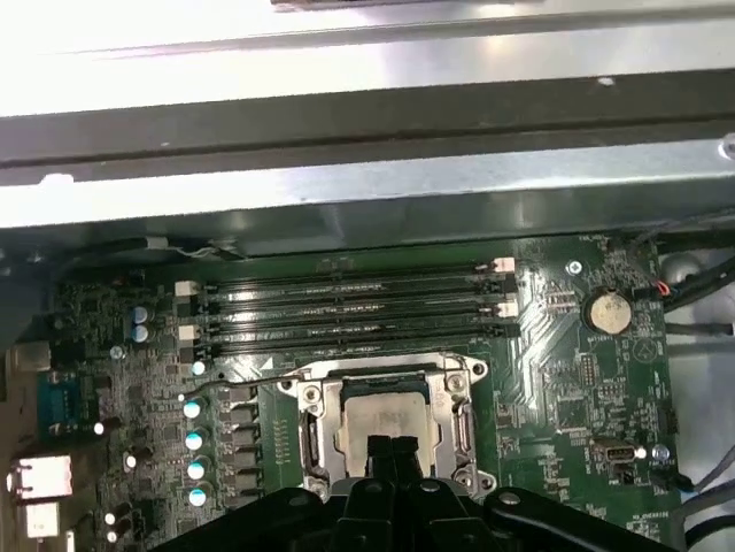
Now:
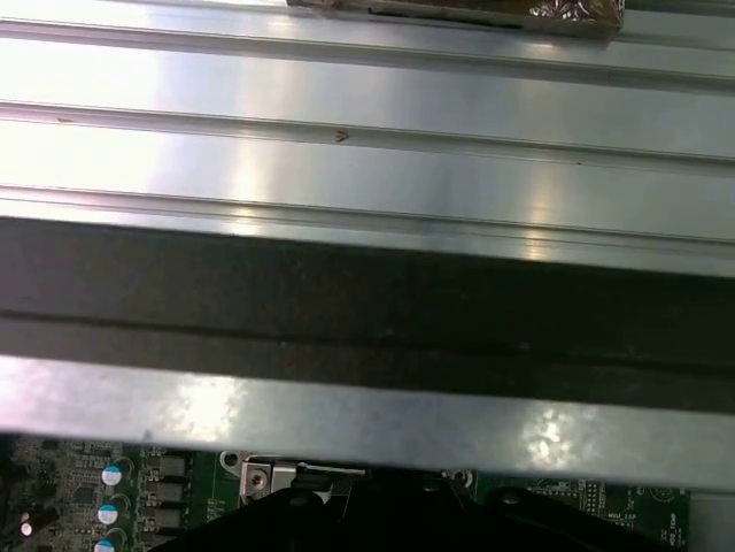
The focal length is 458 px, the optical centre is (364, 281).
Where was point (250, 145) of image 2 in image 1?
hidden
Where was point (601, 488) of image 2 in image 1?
[593, 360]
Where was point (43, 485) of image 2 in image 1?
[135, 430]
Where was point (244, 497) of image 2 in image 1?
[304, 413]
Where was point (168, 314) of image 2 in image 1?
[305, 135]
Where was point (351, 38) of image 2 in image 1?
[329, 24]
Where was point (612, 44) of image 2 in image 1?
out of view
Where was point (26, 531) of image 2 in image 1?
[131, 463]
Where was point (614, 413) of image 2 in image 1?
[535, 154]
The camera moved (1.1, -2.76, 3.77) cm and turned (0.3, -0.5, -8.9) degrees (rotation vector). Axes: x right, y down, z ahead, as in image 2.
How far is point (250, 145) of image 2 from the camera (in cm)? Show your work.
Match in image 1: hidden, so can't triangulate
Estimated depth ≈ 21.9 cm
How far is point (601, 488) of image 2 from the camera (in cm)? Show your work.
Match in image 1: (593, 360)
Lens distortion: small
Without the rotation = (593, 360) rotated by (-0.3, 0.5, 8.9) degrees = (583, 398)
Disparity in y = 398 - 488 = -90 px
Pixels from centre = 398 - 281 = 117 px
Depth = (focal length * move down - pixels from centre * move ahead) / disparity = (458 * (-2.76) - 117 * 3.77) / (-90) = (-1264.08 - 441.09) / (-90) = -1705.17 / (-90) = 18.9 cm
